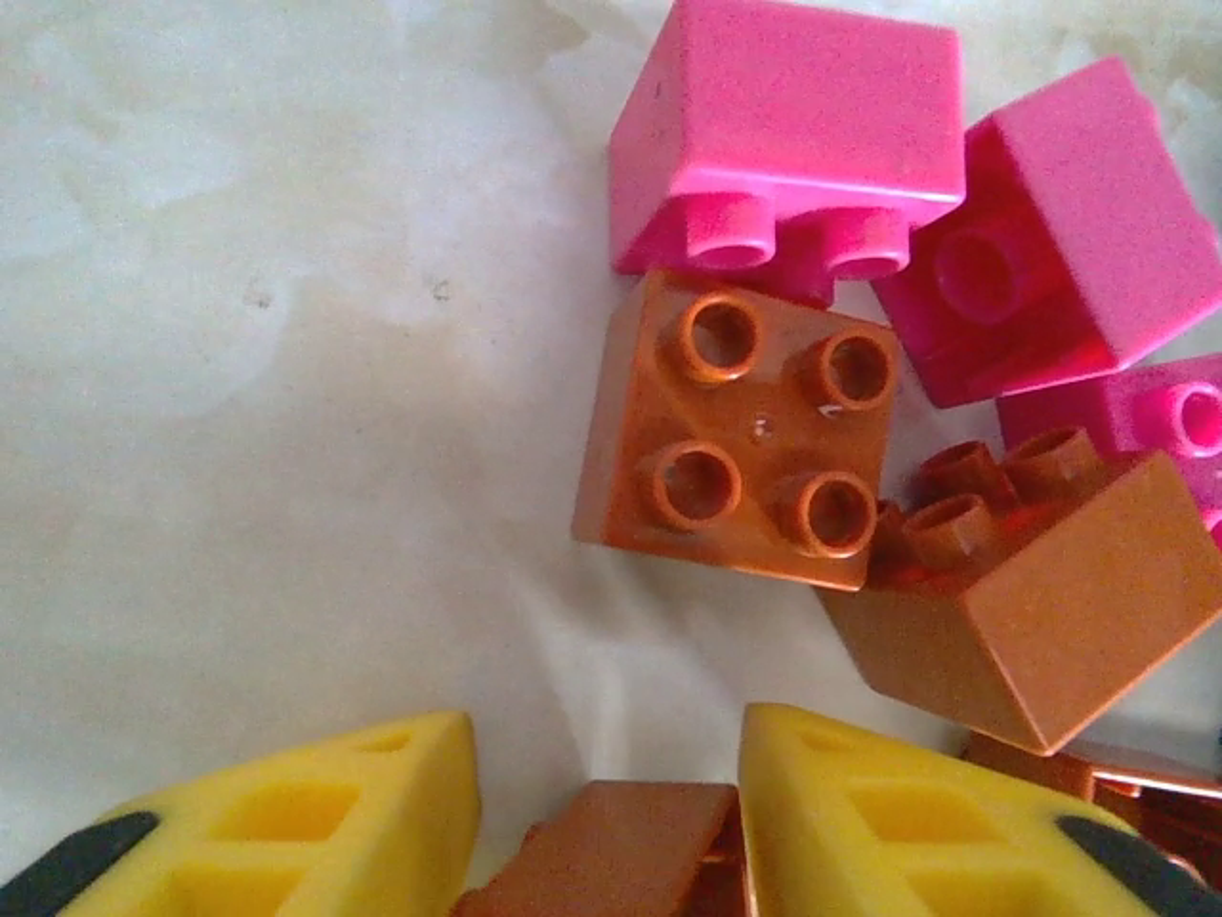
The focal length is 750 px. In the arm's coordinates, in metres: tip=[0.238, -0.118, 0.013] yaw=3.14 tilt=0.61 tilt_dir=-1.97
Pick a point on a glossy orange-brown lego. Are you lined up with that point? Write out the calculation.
Glossy orange-brown lego: at (602, 853)
Spot straight below the gripper: (599, 733)
Gap right in the image ≈ -0.005 m
Gap up in the image ≈ -0.006 m
Image right, in the arm's axes = (cos(yaw), sin(yaw)) = (cos(3.14), sin(3.14)) = (-1.000, 0.002)
Image up, in the arm's axes = (-sin(yaw), cos(yaw)) = (-0.002, -1.000)
Move = gap right · image right + gap up · image up = -0.005 · (-1.000, 0.002) + (-0.006) · (-0.002, -1.000) = (0.005, 0.006) m
Target = tip + move = (0.238, -0.118) + (0.005, 0.006) = (0.243, -0.112) m
Length of the move = √(0.005² + 0.006²) = 0.008 m
Lined up (within 0.02 m)? 0.008 < 0.02, so yes
